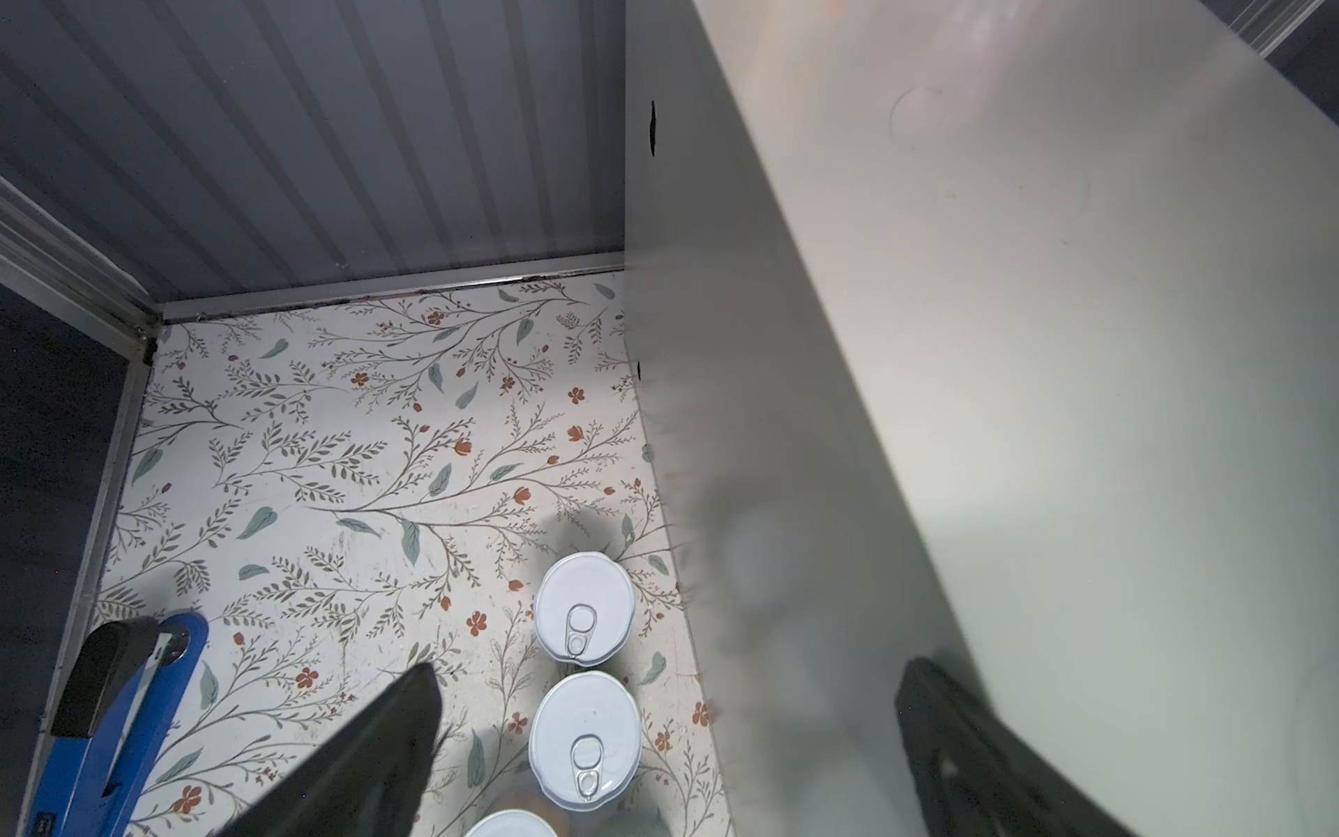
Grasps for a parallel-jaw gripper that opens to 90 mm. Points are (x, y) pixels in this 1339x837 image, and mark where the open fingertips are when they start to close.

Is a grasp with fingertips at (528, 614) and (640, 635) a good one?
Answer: Yes

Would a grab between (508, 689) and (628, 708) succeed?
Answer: No

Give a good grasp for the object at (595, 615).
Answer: [[540, 655], [630, 568]]

